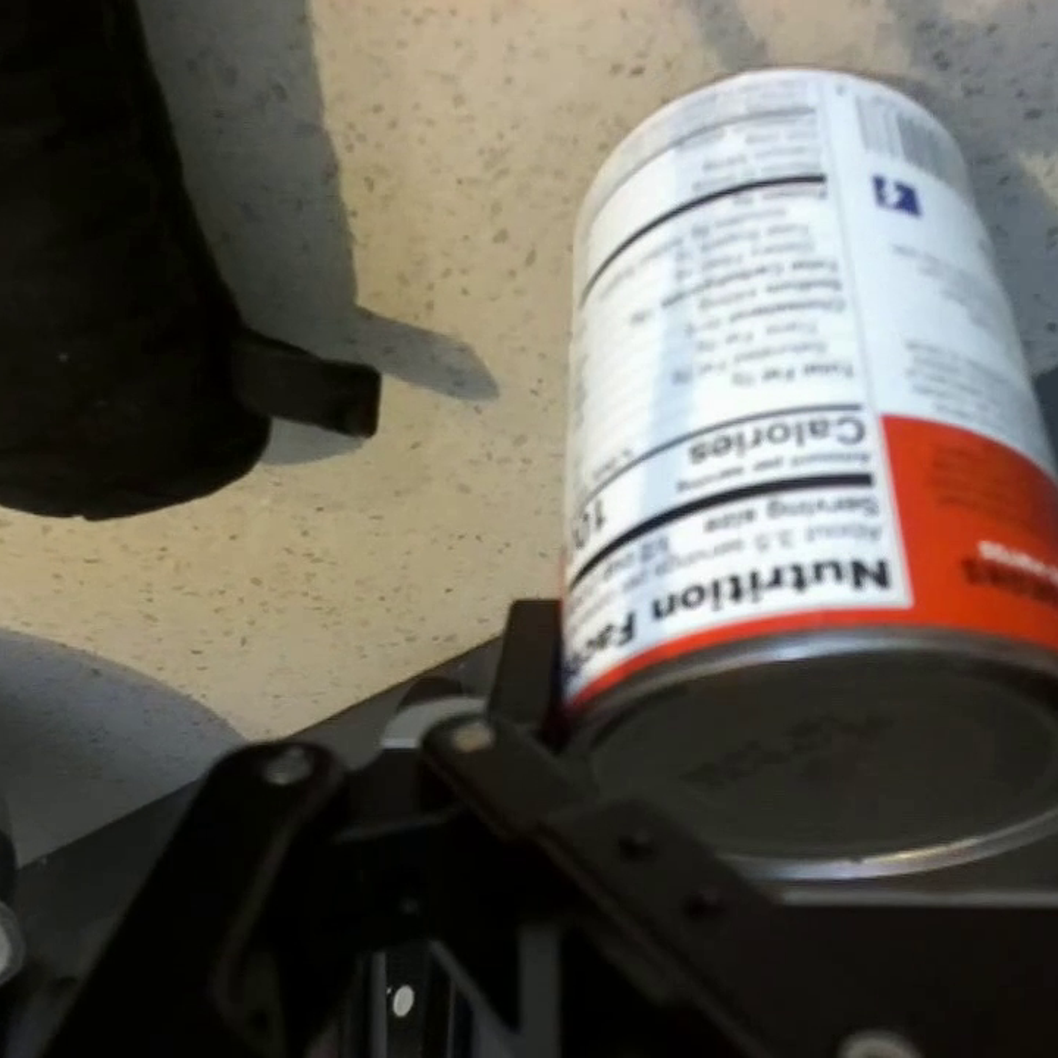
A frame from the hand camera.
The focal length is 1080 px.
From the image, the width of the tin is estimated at 2.7 inches.
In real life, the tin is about 5.1 inches long.
